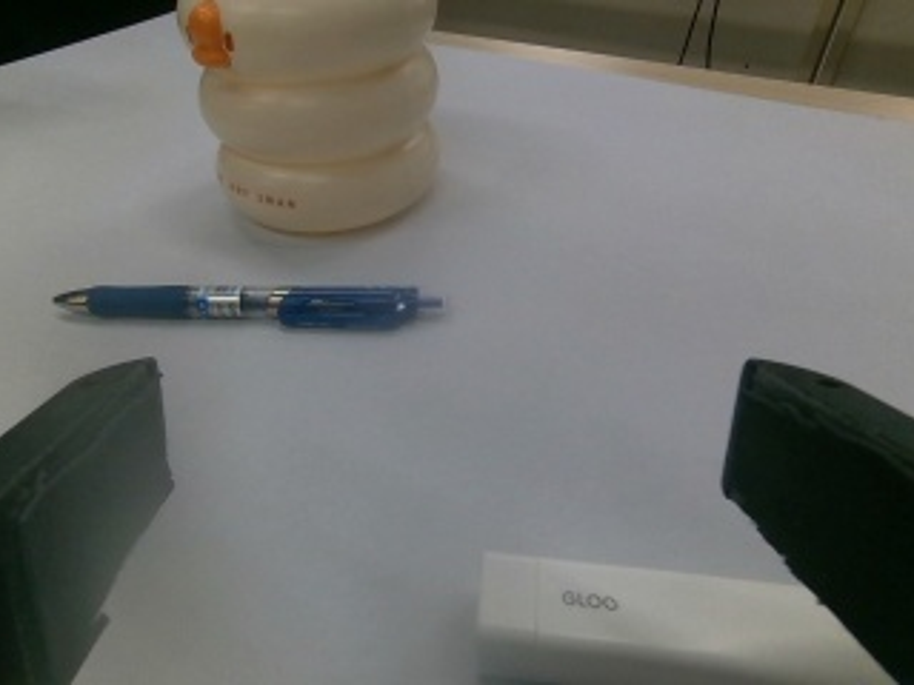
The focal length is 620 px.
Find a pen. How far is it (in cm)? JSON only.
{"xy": [364, 306], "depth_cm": 21.8}
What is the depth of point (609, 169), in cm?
30.1
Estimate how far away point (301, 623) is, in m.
0.142
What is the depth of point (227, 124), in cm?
24.4
